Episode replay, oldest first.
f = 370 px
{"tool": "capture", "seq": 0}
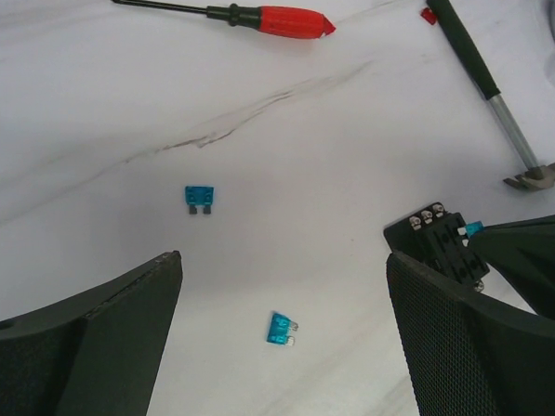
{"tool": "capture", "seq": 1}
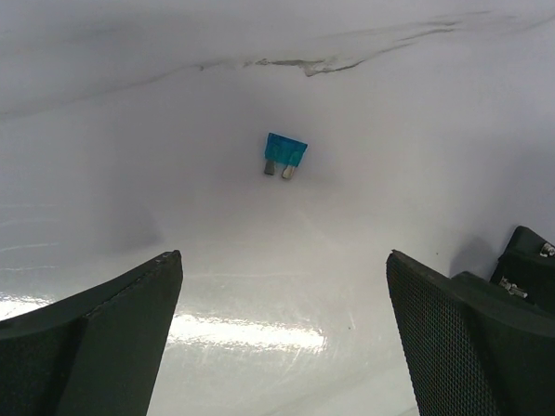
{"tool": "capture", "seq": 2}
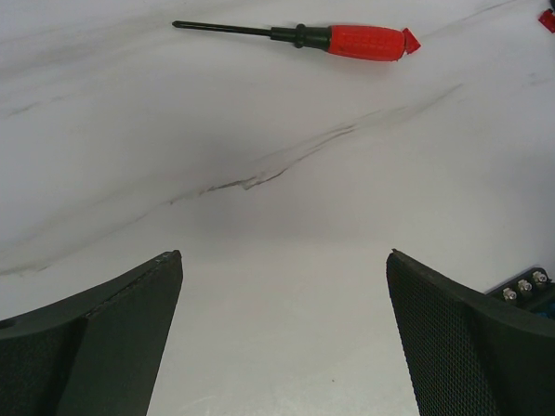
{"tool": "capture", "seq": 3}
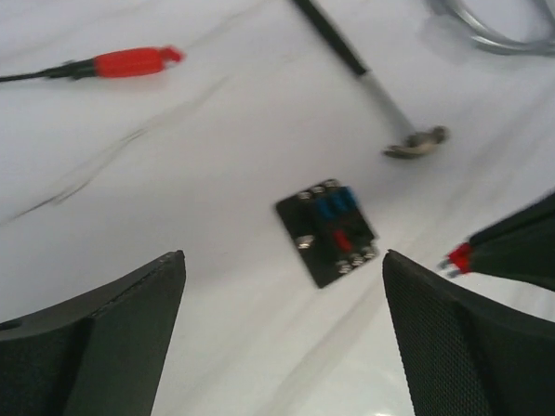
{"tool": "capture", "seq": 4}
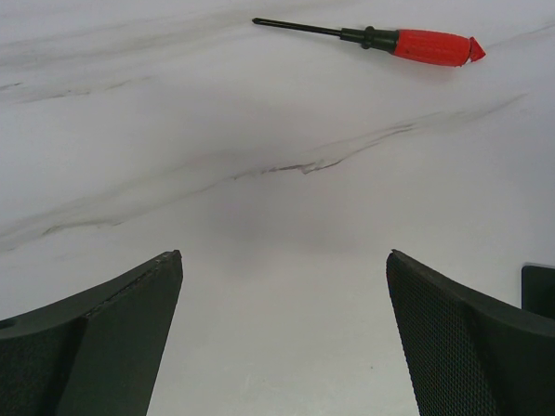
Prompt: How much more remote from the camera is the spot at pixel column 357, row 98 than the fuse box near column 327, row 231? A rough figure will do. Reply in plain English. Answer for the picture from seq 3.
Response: The depth gap between the fuse box near column 327, row 231 and the farther spot at pixel column 357, row 98 is 9 cm.

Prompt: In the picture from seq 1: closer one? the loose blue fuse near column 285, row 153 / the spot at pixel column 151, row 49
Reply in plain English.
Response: Looking at the loose blue fuse near column 285, row 153 and the spot at pixel column 151, row 49, what sits nearer the lens is the spot at pixel column 151, row 49.

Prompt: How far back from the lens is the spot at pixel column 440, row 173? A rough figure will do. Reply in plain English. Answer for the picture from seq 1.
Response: The depth of the spot at pixel column 440, row 173 is 21 cm.

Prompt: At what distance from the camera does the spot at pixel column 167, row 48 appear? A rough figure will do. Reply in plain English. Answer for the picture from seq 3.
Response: From where the picture was taken, the spot at pixel column 167, row 48 is about 35 cm away.

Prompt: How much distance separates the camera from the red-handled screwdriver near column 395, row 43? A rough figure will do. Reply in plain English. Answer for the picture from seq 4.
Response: Measured from the camera, the red-handled screwdriver near column 395, row 43 is 27 cm away.

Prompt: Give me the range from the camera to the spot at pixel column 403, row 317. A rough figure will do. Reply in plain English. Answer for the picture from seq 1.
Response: As far as I can tell, the spot at pixel column 403, row 317 is 13 cm from the camera.

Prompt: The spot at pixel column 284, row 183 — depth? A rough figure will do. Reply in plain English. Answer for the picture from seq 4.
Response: From where the picture was taken, the spot at pixel column 284, row 183 is about 26 cm away.

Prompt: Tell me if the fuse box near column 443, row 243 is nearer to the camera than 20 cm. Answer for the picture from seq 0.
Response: No

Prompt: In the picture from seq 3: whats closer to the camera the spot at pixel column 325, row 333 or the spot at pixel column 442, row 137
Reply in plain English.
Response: Of the two, the spot at pixel column 325, row 333 and the spot at pixel column 442, row 137, the one nearest the camera is the spot at pixel column 325, row 333.

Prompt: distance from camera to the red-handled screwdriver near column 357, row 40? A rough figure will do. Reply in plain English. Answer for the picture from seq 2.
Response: The z-distance from the camera to the red-handled screwdriver near column 357, row 40 is 26 cm.

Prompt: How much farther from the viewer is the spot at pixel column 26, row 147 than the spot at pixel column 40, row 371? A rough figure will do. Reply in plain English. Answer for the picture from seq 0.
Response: Measured from the camera, the spot at pixel column 26, row 147 sits behind the spot at pixel column 40, row 371 by 15 cm.

